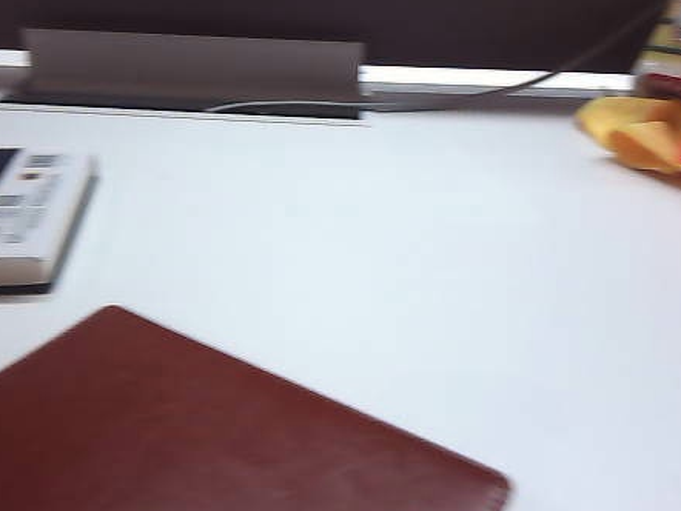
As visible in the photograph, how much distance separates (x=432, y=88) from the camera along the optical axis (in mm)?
796

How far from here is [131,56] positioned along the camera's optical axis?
76.3 centimetres

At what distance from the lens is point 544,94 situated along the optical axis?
0.79m

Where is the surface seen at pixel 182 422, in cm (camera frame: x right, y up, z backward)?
(-6.5, -6.9, -28.3)

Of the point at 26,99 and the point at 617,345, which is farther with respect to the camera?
the point at 26,99

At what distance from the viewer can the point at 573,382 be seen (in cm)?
35.5

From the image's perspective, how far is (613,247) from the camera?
19.15 inches

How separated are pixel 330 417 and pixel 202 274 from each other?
0.17 meters

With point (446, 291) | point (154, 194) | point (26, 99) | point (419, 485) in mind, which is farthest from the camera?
point (26, 99)

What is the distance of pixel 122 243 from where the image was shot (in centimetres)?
46.0

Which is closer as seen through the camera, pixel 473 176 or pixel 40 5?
pixel 473 176

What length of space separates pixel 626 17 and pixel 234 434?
667 mm

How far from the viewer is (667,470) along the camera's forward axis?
30.6cm

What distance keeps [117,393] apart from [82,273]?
0.492 ft

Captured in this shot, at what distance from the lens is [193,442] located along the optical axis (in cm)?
27.3

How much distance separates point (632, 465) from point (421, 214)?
252 mm

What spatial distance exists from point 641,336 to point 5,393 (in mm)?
326

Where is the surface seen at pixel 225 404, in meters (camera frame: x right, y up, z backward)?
(-0.049, -0.063, -0.294)

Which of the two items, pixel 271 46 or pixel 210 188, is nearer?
pixel 210 188

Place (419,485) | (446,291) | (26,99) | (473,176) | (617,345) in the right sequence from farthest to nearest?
(26,99), (473,176), (446,291), (617,345), (419,485)

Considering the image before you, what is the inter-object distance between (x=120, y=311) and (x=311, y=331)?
0.10 metres

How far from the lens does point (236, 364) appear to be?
317 millimetres

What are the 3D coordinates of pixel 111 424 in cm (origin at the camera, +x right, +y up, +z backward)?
(-9.3, -6.9, -28.1)
